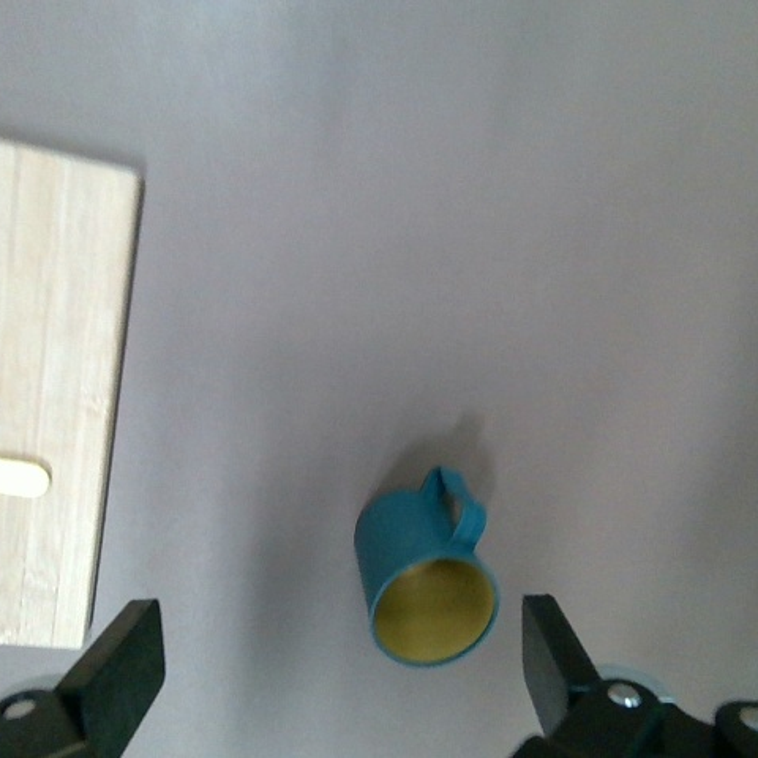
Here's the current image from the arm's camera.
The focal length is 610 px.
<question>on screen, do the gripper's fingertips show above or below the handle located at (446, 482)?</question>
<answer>Below</answer>
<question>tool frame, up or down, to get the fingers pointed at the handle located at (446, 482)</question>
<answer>Down</answer>
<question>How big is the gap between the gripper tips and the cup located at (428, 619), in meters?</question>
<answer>0.263 m</answer>
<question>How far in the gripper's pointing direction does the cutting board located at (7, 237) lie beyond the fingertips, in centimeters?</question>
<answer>19.4 cm</answer>
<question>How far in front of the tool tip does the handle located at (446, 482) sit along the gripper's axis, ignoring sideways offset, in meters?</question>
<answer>0.227 m</answer>
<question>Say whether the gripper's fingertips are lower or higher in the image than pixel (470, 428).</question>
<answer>Lower</answer>
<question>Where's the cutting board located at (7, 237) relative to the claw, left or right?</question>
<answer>Left</answer>
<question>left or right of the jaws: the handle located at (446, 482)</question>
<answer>Right</answer>
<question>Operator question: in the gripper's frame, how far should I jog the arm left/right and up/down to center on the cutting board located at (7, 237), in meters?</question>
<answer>0.200 m left / 0.119 m up</answer>
